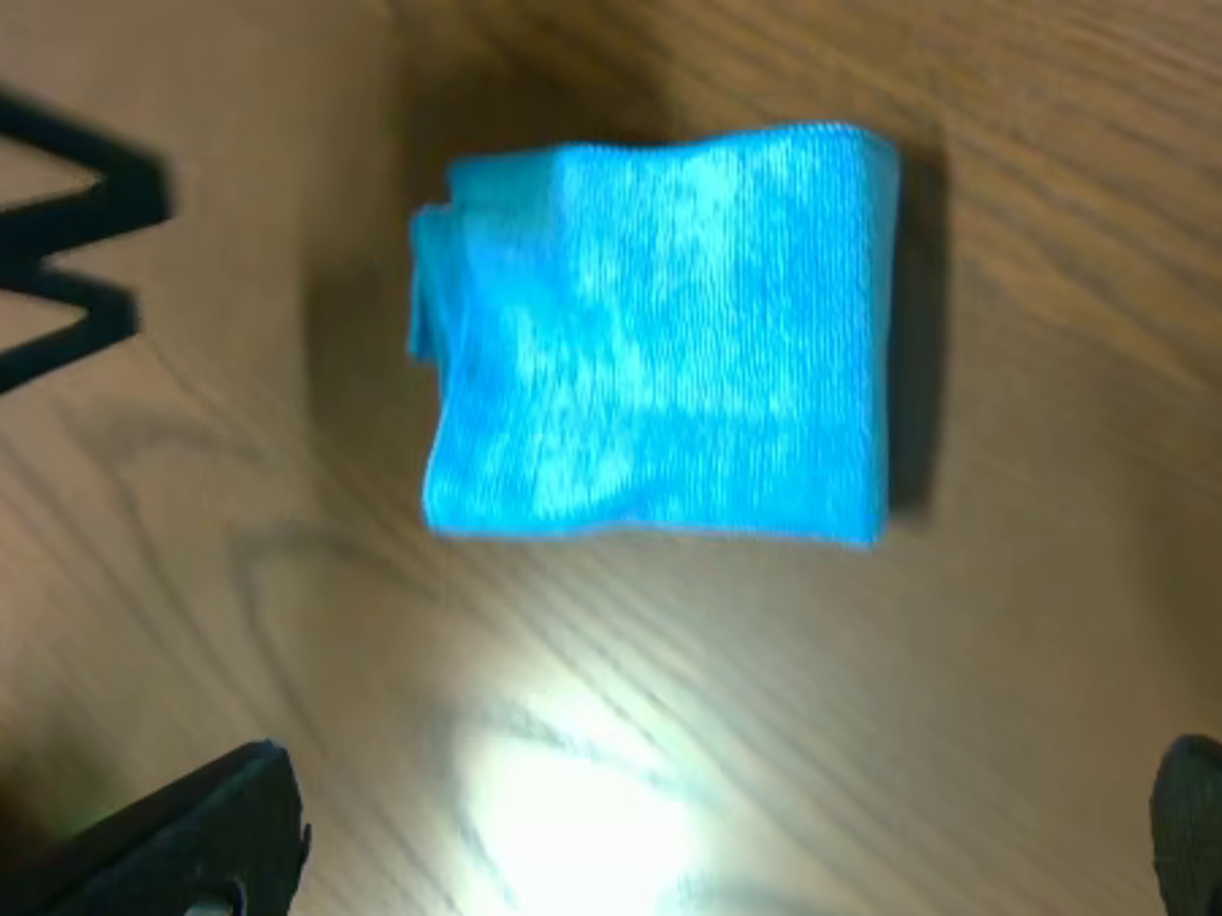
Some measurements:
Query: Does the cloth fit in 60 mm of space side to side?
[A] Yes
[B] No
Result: B
